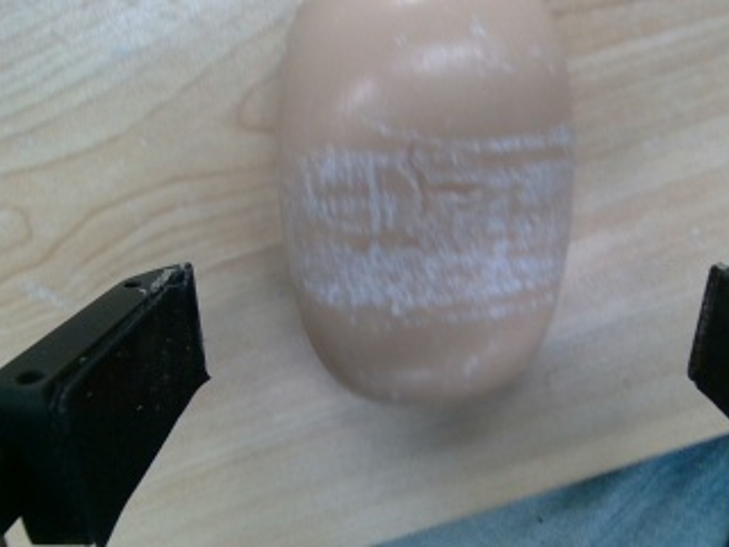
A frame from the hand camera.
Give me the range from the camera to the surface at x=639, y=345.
5.1in
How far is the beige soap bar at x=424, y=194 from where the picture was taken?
3.5in
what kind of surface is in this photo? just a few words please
a light wood-grain surface
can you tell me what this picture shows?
a smooth, rounded tan object with a band of whitish scuff marks sits on a light wood-grain surface, between the black jaws of a gripper.
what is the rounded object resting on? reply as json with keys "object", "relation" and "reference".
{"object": "rounded tan object", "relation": "on", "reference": "light wood-grain surface"}
